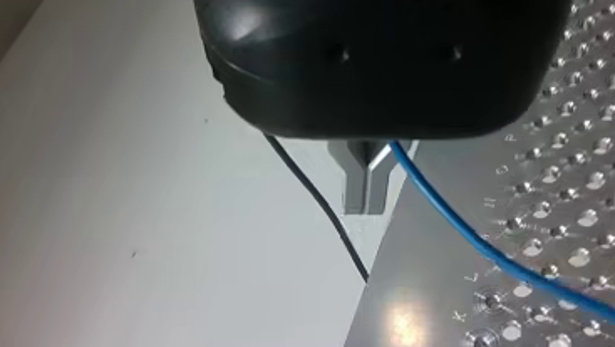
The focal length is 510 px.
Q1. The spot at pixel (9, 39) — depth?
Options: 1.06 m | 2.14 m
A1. 2.14 m

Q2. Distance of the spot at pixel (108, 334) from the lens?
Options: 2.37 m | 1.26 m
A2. 1.26 m

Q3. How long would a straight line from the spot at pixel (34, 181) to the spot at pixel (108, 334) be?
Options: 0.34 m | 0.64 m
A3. 0.64 m

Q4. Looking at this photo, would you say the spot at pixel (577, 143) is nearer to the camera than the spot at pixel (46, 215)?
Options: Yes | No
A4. Yes

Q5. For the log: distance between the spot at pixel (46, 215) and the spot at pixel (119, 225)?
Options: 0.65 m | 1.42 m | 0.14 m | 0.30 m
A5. 0.30 m

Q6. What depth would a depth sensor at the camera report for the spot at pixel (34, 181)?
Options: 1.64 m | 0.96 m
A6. 1.64 m

